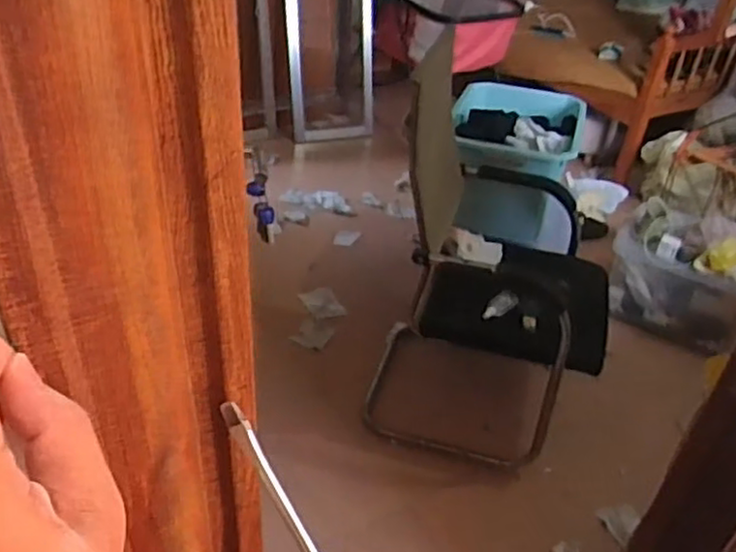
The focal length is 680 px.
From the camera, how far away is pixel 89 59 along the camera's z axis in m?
0.191

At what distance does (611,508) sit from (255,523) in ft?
4.835

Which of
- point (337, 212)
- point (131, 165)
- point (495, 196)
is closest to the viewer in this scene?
point (131, 165)

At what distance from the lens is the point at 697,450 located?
3.368 ft

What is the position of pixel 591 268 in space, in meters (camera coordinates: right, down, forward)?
(0.586, -0.013, 1.837)

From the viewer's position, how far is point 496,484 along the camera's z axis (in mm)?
1744

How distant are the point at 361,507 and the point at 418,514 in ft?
0.493

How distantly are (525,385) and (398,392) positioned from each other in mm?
366

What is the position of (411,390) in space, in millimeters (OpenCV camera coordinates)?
(124, 342, 1991)

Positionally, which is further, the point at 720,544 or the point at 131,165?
the point at 720,544

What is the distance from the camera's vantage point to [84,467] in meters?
0.201

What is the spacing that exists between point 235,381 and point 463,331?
4.670 feet

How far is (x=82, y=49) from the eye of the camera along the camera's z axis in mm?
189

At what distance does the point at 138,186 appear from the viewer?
8.78 inches

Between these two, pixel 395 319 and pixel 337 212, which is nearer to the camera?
pixel 395 319

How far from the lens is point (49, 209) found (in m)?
0.203

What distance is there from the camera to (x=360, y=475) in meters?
1.829

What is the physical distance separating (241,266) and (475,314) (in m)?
1.448

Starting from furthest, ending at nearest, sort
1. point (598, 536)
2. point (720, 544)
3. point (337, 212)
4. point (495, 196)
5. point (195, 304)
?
point (337, 212) > point (495, 196) > point (598, 536) > point (720, 544) > point (195, 304)

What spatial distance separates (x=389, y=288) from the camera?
7.644 ft

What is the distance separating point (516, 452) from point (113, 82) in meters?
1.745

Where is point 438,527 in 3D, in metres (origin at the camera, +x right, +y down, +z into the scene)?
(0.173, 0.627, 1.657)

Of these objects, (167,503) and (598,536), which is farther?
(598,536)
